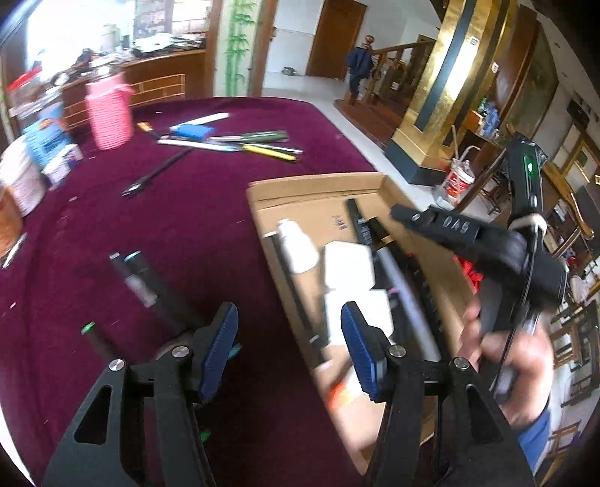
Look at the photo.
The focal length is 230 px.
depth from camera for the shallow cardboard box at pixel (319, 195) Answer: Around 30.0 centimeters.
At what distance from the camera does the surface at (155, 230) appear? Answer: Around 23.8 centimeters.
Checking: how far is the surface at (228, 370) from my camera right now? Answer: Around 17.0 centimeters.
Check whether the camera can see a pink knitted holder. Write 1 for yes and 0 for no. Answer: 1
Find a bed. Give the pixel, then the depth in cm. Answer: Not visible.
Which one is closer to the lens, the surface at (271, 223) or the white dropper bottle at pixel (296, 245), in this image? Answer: The white dropper bottle at pixel (296, 245).
